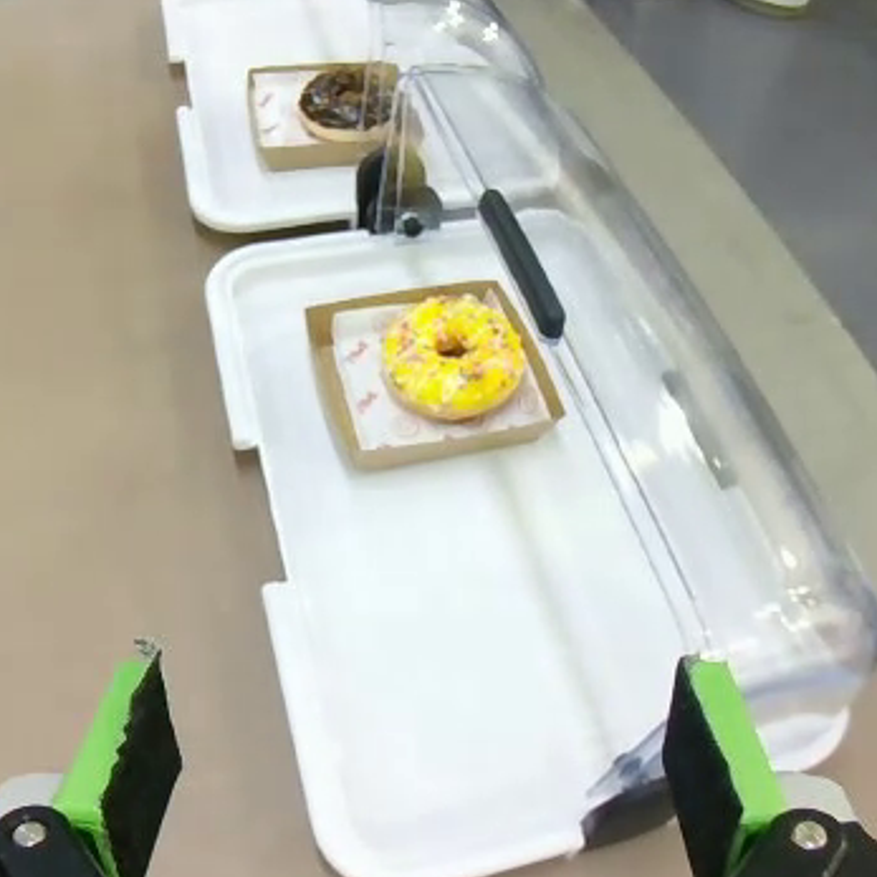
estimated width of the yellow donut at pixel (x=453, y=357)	9.1 centimetres
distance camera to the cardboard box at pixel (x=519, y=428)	57.6 centimetres
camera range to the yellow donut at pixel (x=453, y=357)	61.0 centimetres
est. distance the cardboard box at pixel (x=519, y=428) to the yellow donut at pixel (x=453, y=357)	7.0 centimetres
